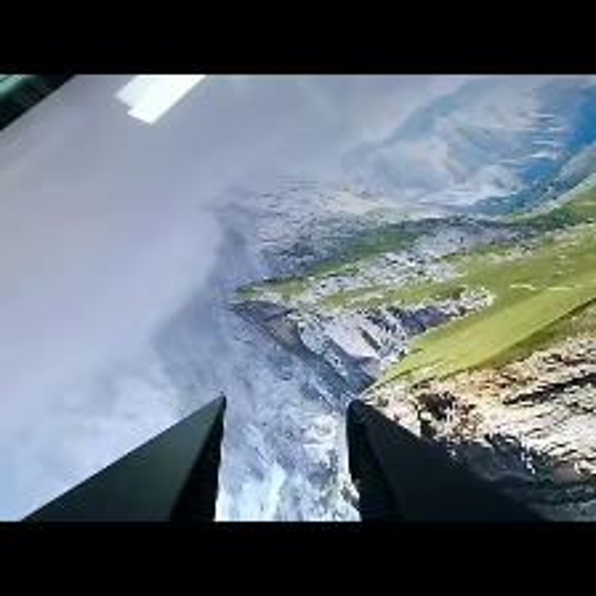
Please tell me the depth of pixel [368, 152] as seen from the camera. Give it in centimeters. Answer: 70.6 cm
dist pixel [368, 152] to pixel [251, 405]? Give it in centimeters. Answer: 31.7 cm
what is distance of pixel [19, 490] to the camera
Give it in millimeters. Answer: 107 mm
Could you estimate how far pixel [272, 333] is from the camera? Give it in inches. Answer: 23.9 in
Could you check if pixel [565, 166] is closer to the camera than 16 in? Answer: no
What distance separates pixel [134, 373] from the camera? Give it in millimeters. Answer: 600 mm
